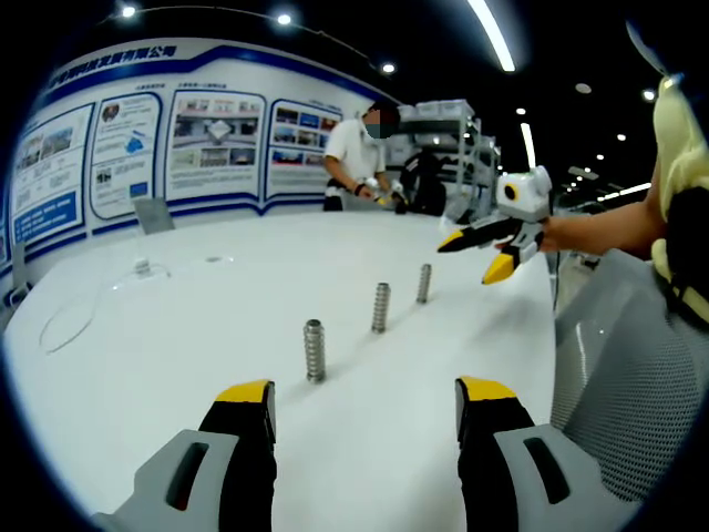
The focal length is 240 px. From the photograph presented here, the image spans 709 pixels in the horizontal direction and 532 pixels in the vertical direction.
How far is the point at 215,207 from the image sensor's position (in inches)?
70.08

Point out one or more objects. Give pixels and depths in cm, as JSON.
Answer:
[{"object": "person", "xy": [357, 166], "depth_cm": 139.4}]

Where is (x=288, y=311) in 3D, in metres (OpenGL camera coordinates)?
(-0.092, -0.050, -0.286)

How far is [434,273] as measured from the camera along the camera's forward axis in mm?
470

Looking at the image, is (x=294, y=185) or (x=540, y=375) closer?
(x=540, y=375)

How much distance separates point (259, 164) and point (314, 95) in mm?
1025

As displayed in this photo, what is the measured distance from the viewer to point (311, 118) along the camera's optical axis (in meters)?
2.129

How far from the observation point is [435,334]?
264 mm

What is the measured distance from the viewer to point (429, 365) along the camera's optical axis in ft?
0.695

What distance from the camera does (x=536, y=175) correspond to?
236mm

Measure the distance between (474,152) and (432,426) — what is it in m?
3.316

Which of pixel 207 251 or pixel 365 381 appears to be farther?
pixel 207 251

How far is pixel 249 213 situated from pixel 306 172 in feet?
2.505

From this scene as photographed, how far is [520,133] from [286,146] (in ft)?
13.861

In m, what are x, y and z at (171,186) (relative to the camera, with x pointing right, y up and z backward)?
(-1.593, 0.720, -1.394)

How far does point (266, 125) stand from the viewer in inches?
71.88

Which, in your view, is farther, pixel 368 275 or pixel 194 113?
pixel 194 113

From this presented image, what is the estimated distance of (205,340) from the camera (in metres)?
0.207
